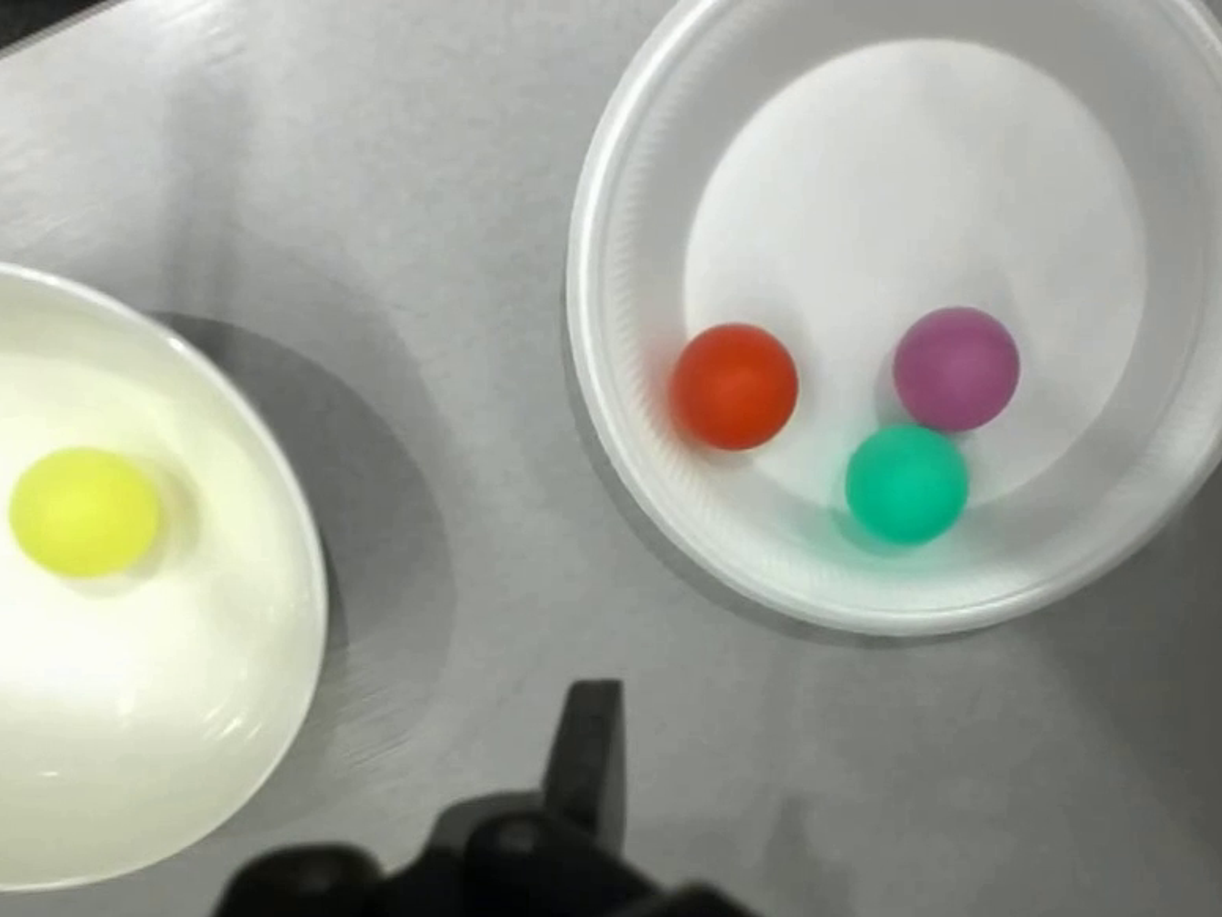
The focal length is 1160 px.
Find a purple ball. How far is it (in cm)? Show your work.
Pixel: (955, 369)
Edge pixels: (909, 415), (1001, 324)
Apparent size = √((1001 - 909)² + (415 - 324)²) = 129 px
Physical size ≈ 3.8 cm
Depth = focal length × physical size / apparent size = 1160 × 3.8 / 129 = 34.2 cm
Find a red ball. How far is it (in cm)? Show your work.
Pixel: (736, 386)
Edge pixels: (732, 325), (732, 451)
Apparent size = 451 - 325 = 126 px
Physical size ≈ 3.9 cm
Depth = focal length × physical size / apparent size = 1160 × 3.9 / 126 = 35.9 cm
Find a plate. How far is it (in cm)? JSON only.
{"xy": [925, 174], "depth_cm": 36.9}
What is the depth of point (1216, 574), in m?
0.423
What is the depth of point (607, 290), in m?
0.362
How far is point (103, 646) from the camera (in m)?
0.380
